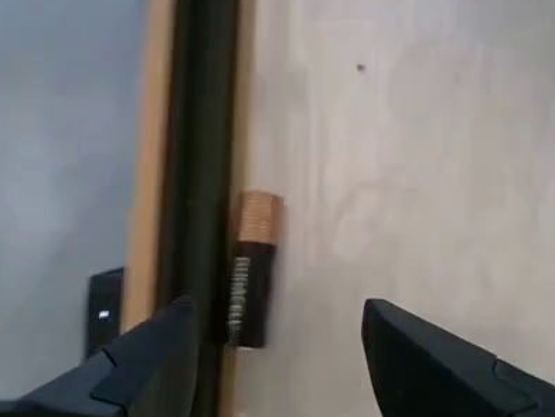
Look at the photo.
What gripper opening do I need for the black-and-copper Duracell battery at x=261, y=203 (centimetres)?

I'd estimate 1.3 centimetres.

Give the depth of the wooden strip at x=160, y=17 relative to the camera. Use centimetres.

15.3 centimetres, roughly.

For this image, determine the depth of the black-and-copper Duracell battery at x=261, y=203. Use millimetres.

About 143 millimetres.

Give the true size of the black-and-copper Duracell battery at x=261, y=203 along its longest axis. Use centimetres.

4.8 centimetres.

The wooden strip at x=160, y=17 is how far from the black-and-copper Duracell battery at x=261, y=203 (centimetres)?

Just about 7.2 centimetres.

